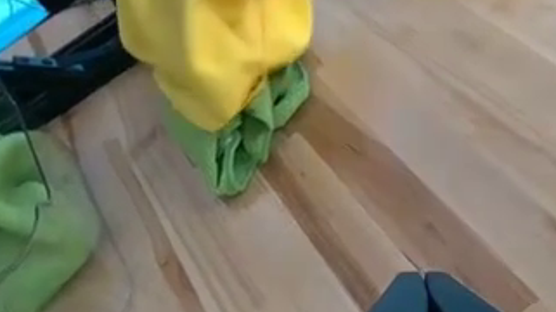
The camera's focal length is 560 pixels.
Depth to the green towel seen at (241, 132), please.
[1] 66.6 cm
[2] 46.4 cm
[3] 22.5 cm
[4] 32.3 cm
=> 2
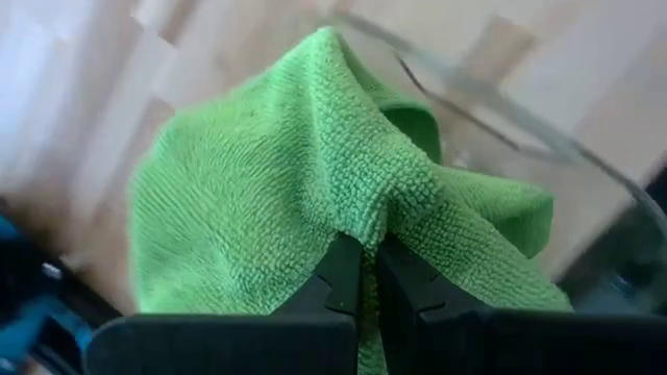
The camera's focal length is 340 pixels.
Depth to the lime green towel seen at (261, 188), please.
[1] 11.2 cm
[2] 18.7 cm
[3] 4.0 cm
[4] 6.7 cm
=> 1
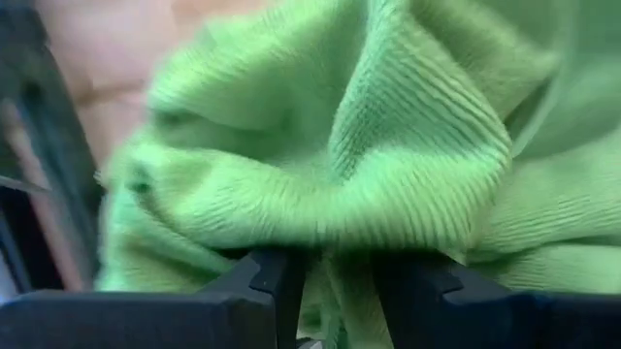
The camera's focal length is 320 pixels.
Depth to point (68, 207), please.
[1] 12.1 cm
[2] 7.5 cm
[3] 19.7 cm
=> 3
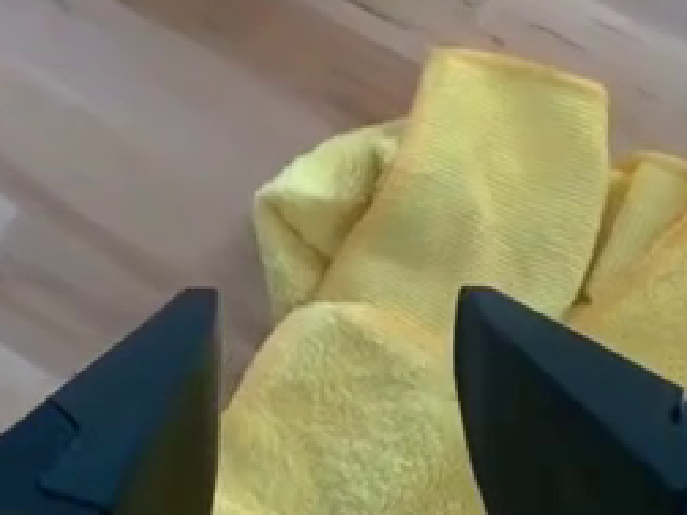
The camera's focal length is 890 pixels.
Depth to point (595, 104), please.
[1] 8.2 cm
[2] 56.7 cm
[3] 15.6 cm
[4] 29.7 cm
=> 4
